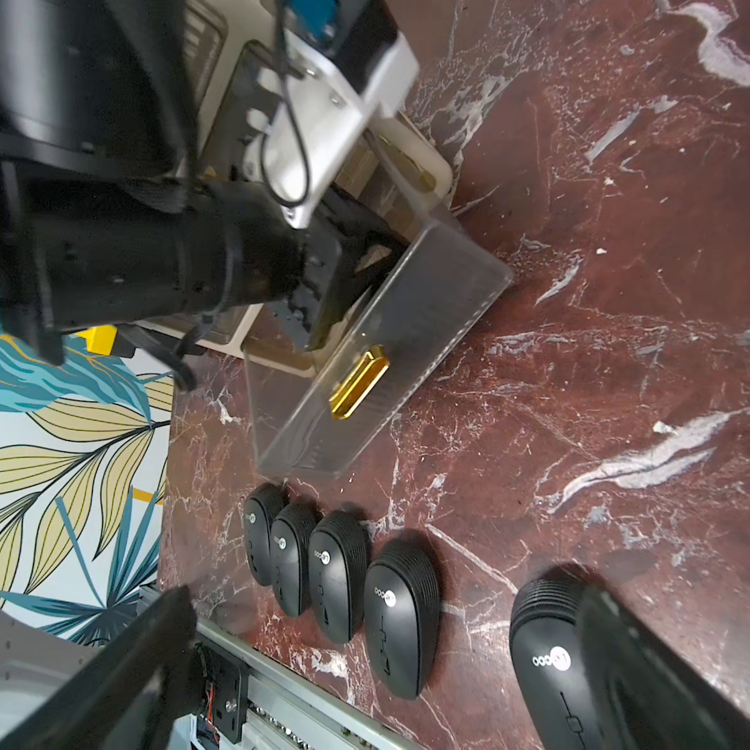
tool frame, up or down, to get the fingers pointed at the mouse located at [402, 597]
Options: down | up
down
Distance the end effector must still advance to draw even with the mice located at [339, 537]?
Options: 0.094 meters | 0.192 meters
0.192 meters
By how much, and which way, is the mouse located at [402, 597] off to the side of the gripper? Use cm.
right by 1.3 centimeters
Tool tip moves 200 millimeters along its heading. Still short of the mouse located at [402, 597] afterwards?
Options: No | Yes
No
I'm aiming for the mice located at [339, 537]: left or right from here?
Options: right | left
left
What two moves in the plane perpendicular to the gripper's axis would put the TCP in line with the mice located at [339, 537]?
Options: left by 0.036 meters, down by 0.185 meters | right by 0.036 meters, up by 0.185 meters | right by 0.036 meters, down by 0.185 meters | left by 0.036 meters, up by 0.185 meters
left by 0.036 meters, down by 0.185 meters
